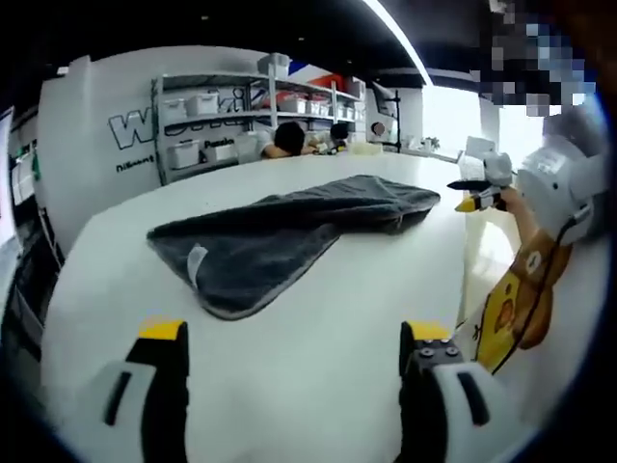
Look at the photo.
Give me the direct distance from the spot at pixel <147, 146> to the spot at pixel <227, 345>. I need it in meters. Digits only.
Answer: 2.574
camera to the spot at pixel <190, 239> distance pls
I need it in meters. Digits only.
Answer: 0.342
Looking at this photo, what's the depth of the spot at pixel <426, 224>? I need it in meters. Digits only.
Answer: 0.378
